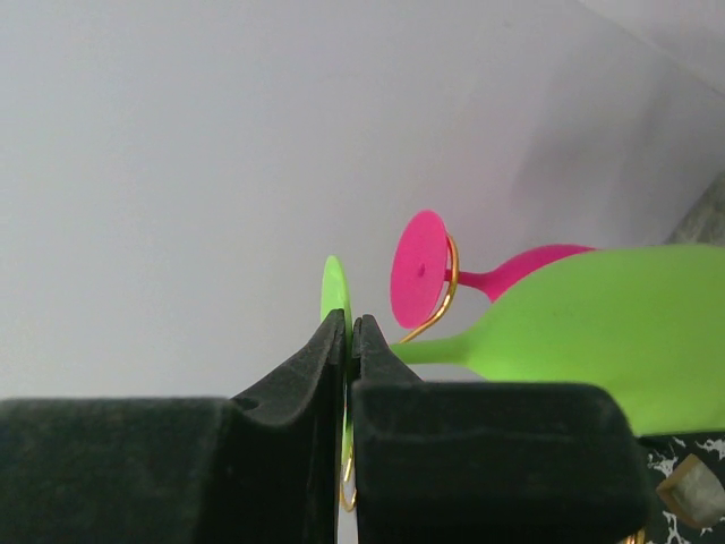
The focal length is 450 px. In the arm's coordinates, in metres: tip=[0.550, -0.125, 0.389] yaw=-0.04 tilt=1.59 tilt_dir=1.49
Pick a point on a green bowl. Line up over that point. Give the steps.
Green bowl: pixel (612, 329)
Going straight down, the gripper lands at: (498, 355)
Gap right in the picture ≈ 0.028 m
Gap up in the picture ≈ 0.003 m
Picture right, in the arm's axes = (cos(yaw), sin(yaw)) = (cos(-0.04), sin(-0.04)) = (0.999, -0.040)
Picture up, in the arm's axes = (-sin(yaw), cos(yaw)) = (0.040, 0.999)
Move = gap right × picture right + gap up × picture up = 0.028 × (0.999, -0.040) + 0.003 × (0.040, 0.999) = (0.028, 0.002) m
New position = tip + move = (0.550, -0.125) + (0.028, 0.002) = (0.578, -0.123) m
Length of the move = √(0.028² + 0.002²) = 0.028 m
Lined up before moving (within 0.02 m)? 0.028 ≥ 0.02, so no
